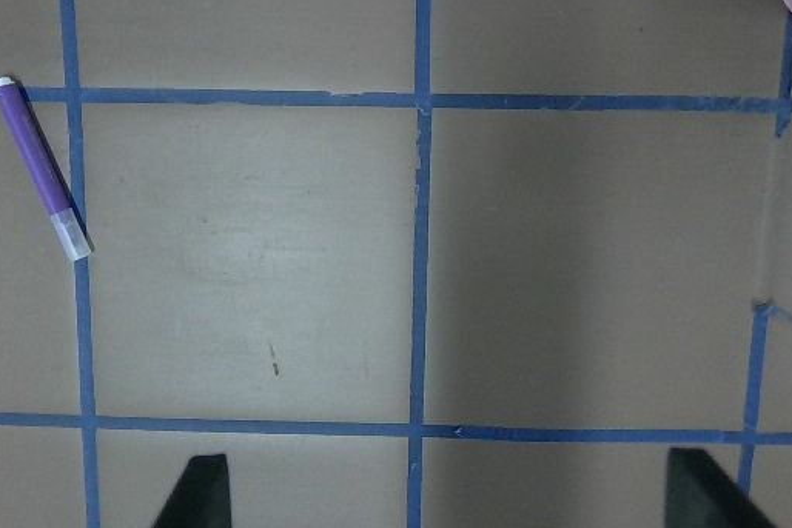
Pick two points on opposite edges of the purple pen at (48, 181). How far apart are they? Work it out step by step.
Physical size ≈ 13.6 cm
Edge pixels: (2, 77), (82, 258)
Apparent size = √((82 - 2)² + (258 - 77)²) = 198 px
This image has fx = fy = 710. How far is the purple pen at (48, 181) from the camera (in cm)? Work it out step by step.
Distance from the camera = focal length × physical size / apparent size = 710 × 13.6 / 198 = 48.8 cm
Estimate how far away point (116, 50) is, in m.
0.490
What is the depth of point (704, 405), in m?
0.516
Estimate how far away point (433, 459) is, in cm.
53.0
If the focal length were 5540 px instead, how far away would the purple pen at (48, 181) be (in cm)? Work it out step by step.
Distance from the camera = focal length × physical size / apparent size = 5540 × 13.6 / 198 = 380.5 cm
